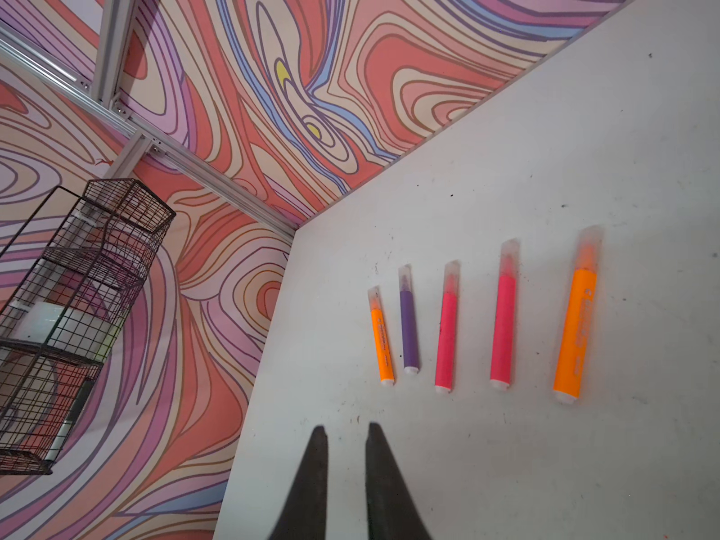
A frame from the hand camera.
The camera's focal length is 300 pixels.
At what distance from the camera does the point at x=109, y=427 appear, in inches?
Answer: 18.5in.
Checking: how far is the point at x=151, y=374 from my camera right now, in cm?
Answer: 52.8cm.
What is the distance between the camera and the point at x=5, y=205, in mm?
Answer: 444mm.
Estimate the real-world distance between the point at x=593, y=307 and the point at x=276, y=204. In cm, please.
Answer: 67.9cm.
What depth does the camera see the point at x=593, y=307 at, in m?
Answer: 0.251m.
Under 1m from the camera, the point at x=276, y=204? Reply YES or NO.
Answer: YES.
